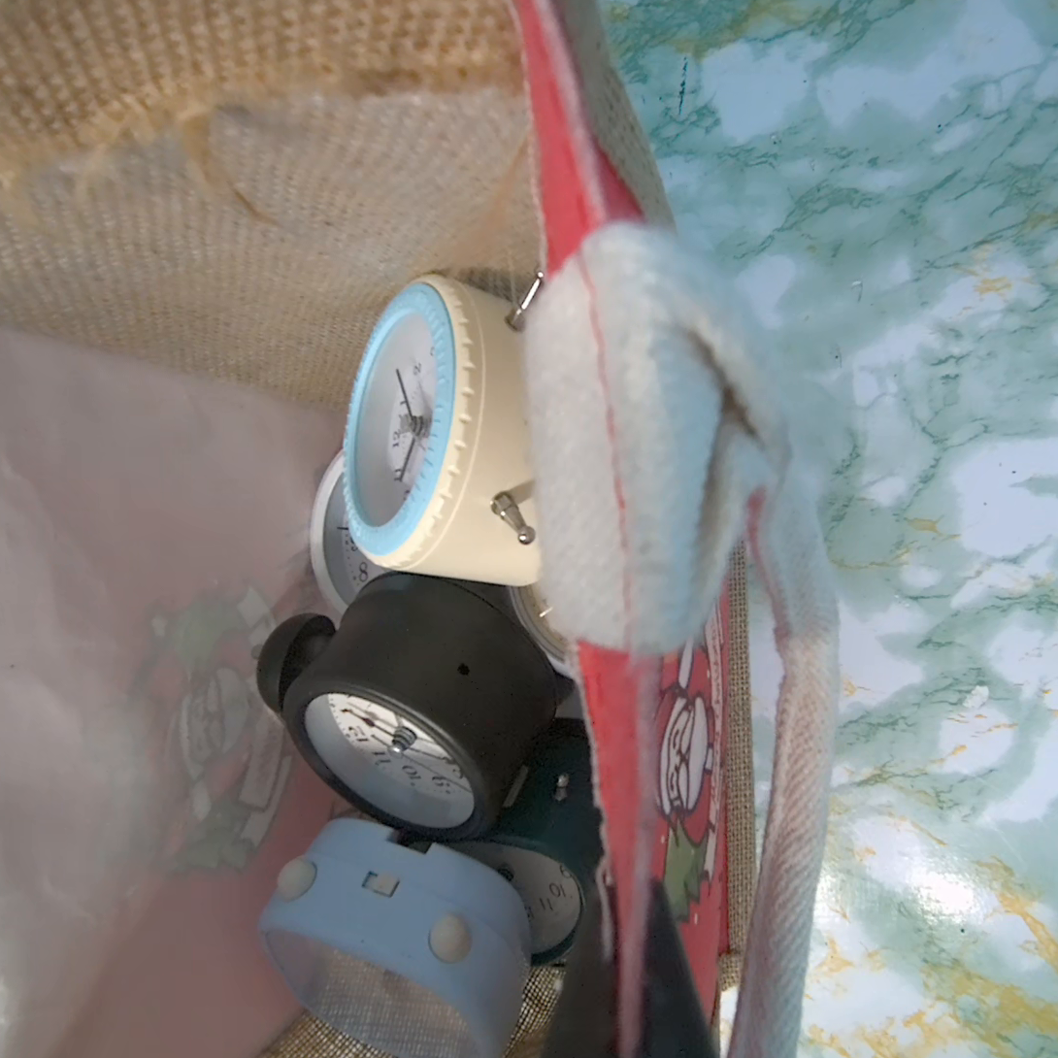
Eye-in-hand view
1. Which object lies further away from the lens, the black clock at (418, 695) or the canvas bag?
The black clock
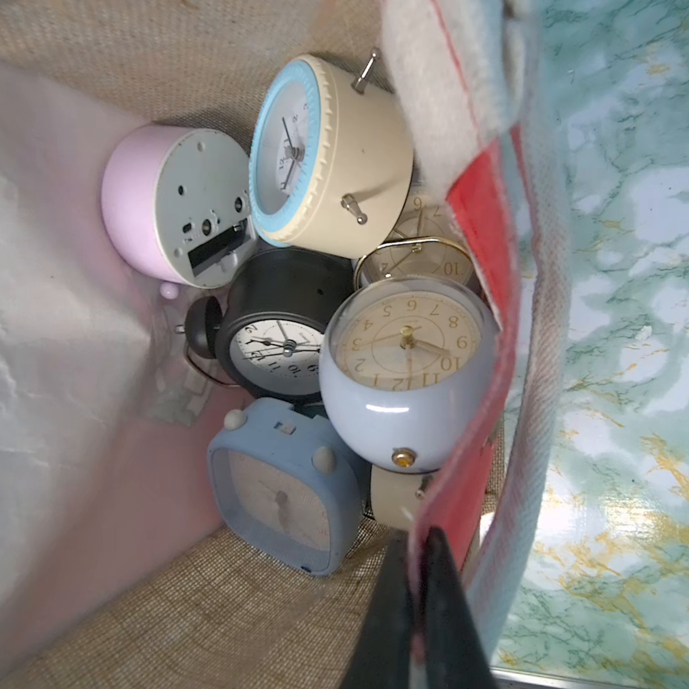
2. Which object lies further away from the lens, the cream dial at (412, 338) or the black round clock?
The black round clock
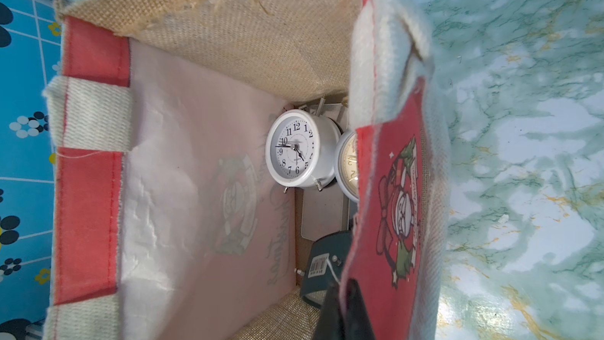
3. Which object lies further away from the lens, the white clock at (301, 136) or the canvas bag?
The white clock
